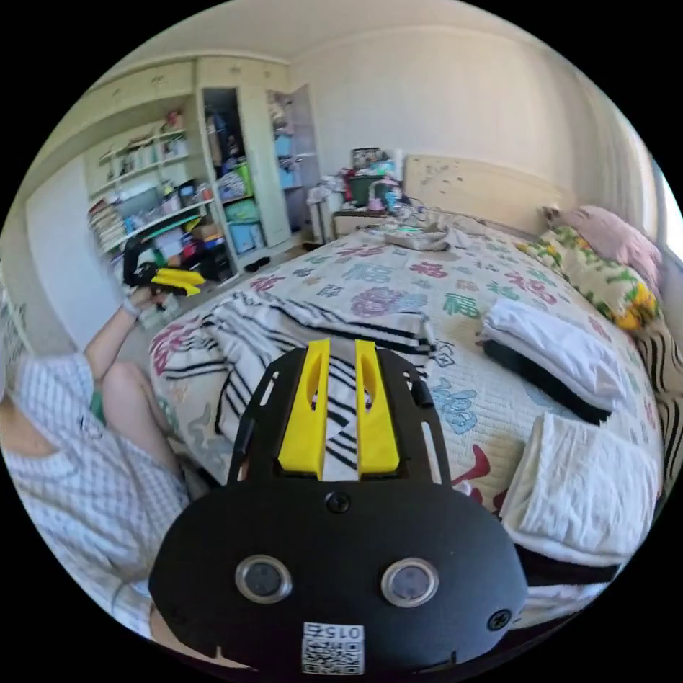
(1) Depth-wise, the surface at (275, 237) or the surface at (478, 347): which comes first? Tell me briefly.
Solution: The surface at (478, 347).
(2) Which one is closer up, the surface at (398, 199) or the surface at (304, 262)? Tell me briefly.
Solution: The surface at (304, 262), I think.
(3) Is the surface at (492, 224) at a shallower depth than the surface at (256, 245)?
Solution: Yes
